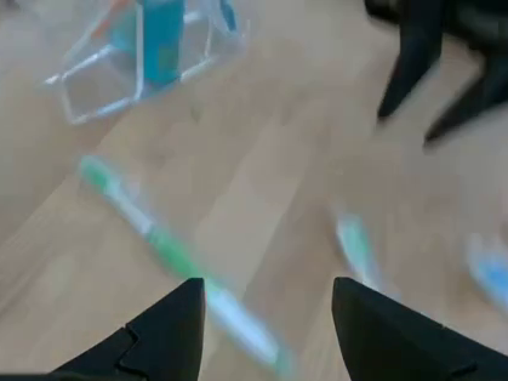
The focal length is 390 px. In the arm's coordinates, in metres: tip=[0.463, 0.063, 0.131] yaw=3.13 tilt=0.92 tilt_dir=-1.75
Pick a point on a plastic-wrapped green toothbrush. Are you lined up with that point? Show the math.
Plastic-wrapped green toothbrush: at (246, 329)
Where the gripper would land if lowered straight down: (198, 376)
Gap right in the image ≈ 0.026 m
Gap up in the image ≈ 0.025 m
Image right, in the arm's axes = (cos(yaw), sin(yaw)) = (cos(3.13), sin(3.13)) = (-1.000, 0.012)
Image up, in the arm's axes = (-sin(yaw), cos(yaw)) = (-0.012, -1.000)
Move = gap right × image right + gap up × image up = 0.026 × (-1.000, 0.012) + 0.025 × (-0.012, -1.000) = (-0.026, -0.025) m
Target = tip + move = (0.463, 0.063) + (-0.026, -0.025) = (0.437, 0.038) m
Length of the move = √((-0.026)² + (-0.025)²) = 0.036 m
Lined up (within 0.02 m)? 0.036 ≥ 0.02, so no
